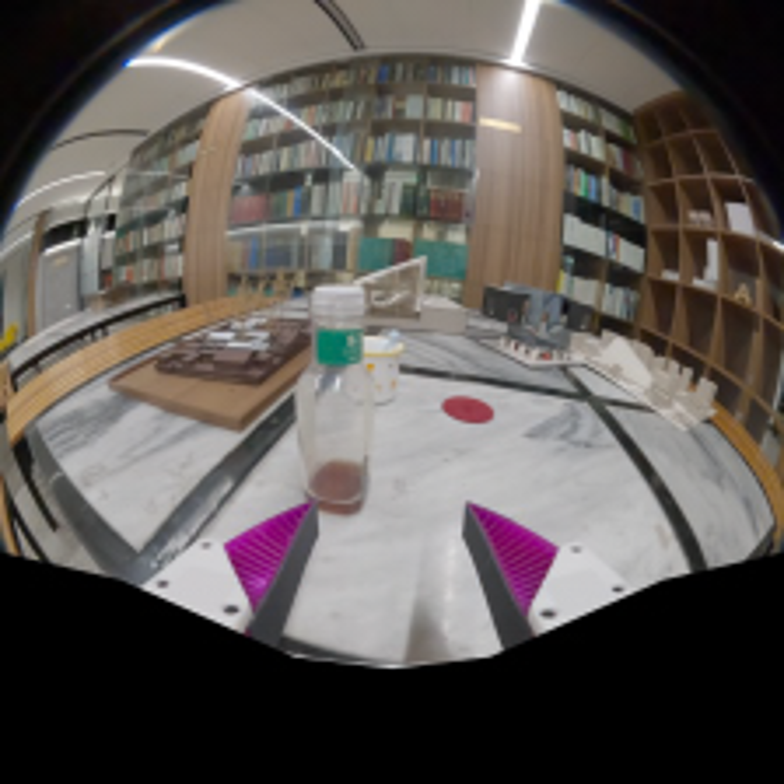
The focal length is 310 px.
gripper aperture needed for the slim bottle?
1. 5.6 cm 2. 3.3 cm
1. 5.6 cm
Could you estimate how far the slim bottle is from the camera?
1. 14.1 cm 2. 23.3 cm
2. 23.3 cm
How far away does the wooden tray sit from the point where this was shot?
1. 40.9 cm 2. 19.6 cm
1. 40.9 cm
